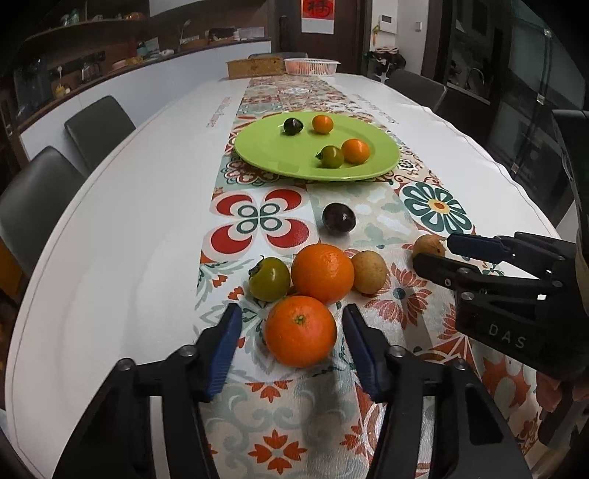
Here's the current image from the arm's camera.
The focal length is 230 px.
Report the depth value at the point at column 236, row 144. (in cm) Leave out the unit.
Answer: 25.4
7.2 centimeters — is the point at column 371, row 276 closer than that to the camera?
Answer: no
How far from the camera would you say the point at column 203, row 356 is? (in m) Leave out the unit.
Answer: 0.075
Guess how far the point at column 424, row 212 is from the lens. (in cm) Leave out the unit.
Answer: 20.9
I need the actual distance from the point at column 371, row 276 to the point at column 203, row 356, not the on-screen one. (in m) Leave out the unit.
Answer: 0.110
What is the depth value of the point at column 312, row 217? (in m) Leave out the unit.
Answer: 0.201
